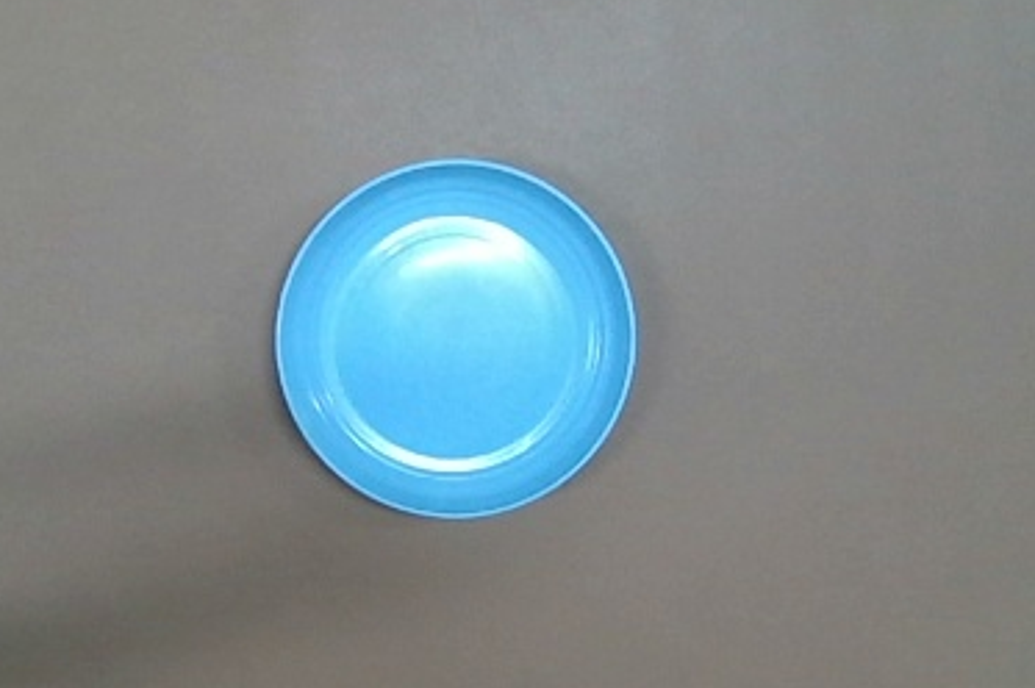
Width across the blue plate located at column 459, row 309, please.
My estimate is 0.196 meters.
Give the depth of the blue plate located at column 459, row 309 relative to the camera.
The blue plate located at column 459, row 309 sits about 0.601 meters away.
